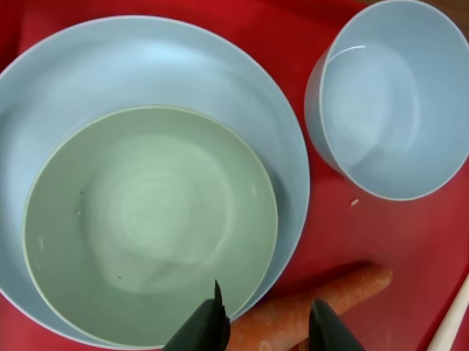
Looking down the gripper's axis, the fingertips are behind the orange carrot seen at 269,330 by 10 centimetres.
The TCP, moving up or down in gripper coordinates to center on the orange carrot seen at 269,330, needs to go 11 centimetres down.
